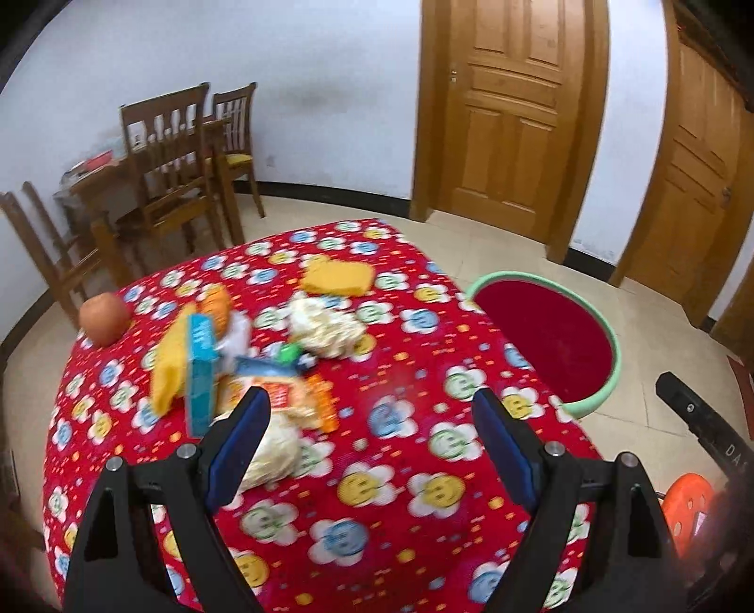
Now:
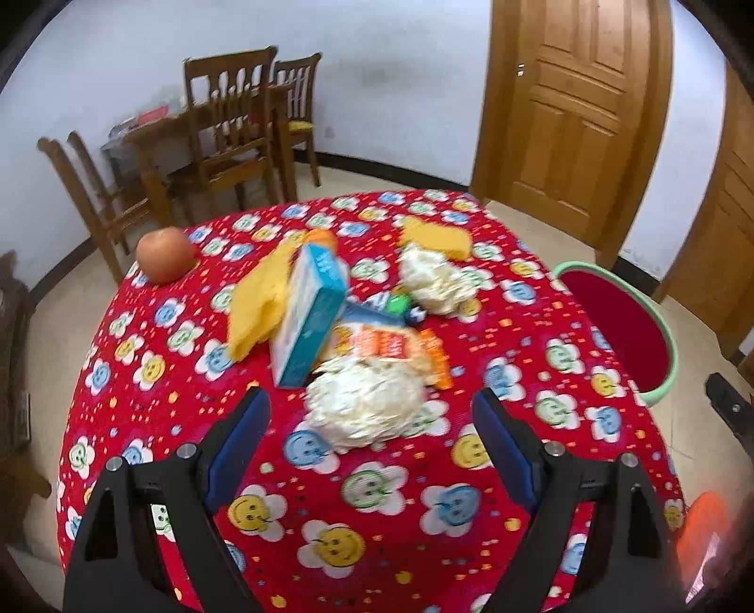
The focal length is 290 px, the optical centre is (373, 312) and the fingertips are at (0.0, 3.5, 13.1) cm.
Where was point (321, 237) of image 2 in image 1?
[217, 298]
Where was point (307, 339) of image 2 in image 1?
[197, 400]
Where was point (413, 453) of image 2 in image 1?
[298, 492]
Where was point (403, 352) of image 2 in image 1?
[286, 401]
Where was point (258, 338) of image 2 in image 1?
[173, 396]
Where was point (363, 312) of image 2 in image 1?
[258, 364]
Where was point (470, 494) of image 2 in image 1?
[354, 529]
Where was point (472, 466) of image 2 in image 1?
[356, 503]
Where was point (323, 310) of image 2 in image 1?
[201, 376]
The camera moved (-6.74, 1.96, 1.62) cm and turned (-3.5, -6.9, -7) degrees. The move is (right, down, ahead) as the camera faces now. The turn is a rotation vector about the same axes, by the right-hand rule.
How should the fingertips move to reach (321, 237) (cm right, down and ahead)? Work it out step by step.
Match in image 1: (217, 298)
Lens distortion: too large to triangulate
Estimated depth ≈ 23.7 cm
Right of the camera ≈ -4.4 cm
Down from the camera ≈ -6.3 cm
Offset = (right, down, depth) − fingertips = (-4.4, -6.3, 23.7) − (0.0, 3.5, 13.1) = (-4.4, -9.8, 10.6) cm
Would closing now pinch that exact spot? no
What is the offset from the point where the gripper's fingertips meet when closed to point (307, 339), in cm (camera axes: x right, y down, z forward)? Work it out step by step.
Match in image 1: (197, 400)
Lens distortion: too large to triangulate
Estimated depth ≈ 16.8 cm
Right of the camera = (x − centre x) × depth / focal length = (307 − 373) × 16.8 / 290 = -3.8 cm
Down from the camera = (y − centre y) × depth / focal length = (339 − 312) × 16.8 / 290 = 1.6 cm
Offset = (right, down, depth) − fingertips = (-3.8, 1.6, 16.8) − (0.0, 3.5, 13.1) = (-3.8, -1.9, 3.7) cm
Would closing now pinch that exact spot? no
